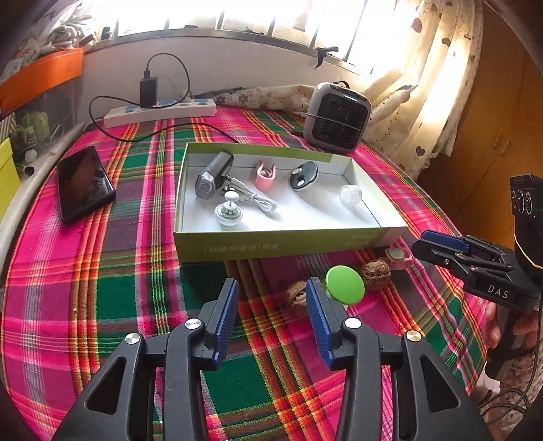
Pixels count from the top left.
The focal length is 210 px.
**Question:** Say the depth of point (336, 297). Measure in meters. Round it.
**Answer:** Maybe 0.13 meters.

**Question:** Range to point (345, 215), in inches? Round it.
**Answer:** I'd estimate 10 inches.

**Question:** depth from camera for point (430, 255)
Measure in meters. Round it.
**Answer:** Somewhere near 0.15 meters.

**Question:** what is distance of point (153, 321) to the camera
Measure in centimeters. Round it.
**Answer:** The depth is 12 centimeters.

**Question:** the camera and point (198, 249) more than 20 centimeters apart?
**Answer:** No

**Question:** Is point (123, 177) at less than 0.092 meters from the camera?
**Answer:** No

